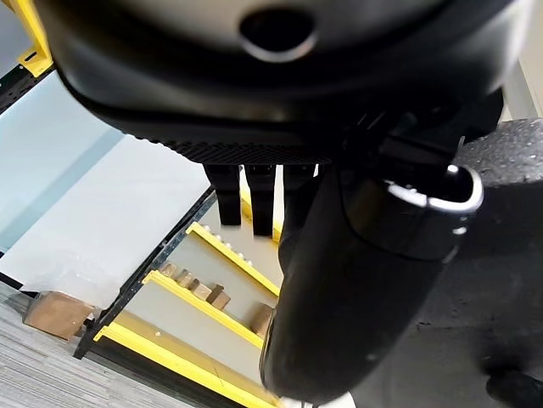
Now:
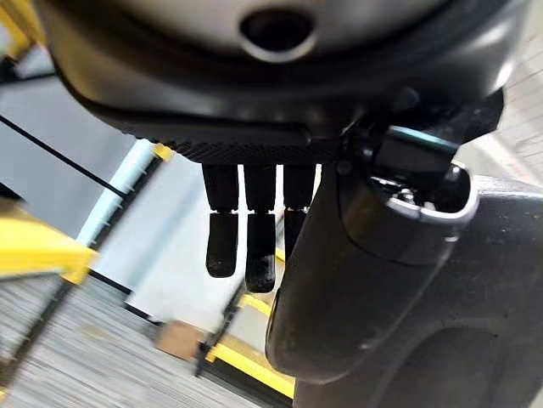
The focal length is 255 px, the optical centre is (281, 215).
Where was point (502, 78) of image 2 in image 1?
on the gripper
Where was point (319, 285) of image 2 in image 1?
on the gripper
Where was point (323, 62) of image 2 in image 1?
on the gripper
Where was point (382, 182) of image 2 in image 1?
moved
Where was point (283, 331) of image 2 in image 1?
on the gripper
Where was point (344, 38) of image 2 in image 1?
on the gripper
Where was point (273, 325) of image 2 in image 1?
on the gripper
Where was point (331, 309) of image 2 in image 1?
on the gripper
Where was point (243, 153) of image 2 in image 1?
on the gripper
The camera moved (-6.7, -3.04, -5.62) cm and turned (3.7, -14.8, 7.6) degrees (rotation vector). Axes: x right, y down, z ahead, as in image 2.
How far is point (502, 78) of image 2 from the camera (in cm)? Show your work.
In image 1: it moves with the camera, so can't triangulate
Estimated depth ≈ 4.5 cm
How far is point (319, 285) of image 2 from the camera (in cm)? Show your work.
In image 1: it moves with the camera, so can't triangulate
Estimated depth ≈ 7.0 cm
